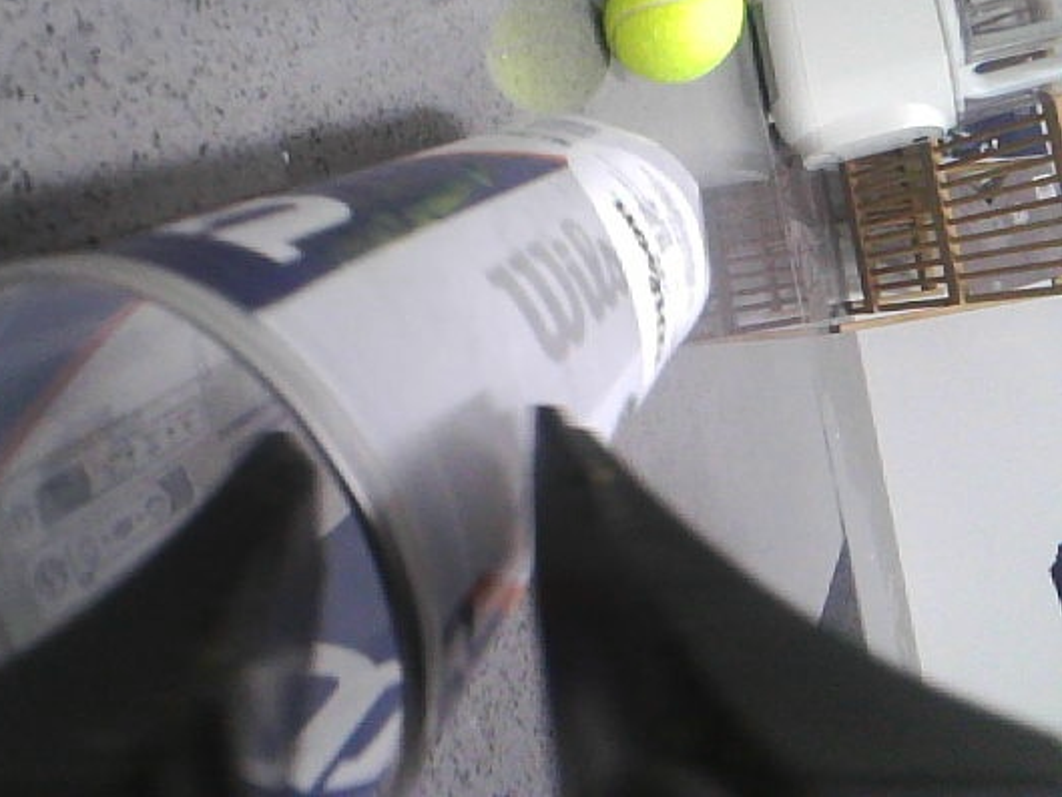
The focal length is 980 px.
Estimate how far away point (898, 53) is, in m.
0.925
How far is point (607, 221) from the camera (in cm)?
17.7
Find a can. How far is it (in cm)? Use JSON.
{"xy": [388, 314], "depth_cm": 11.4}
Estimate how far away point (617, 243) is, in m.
0.177
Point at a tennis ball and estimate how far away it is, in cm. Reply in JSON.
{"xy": [673, 9], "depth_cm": 45.1}
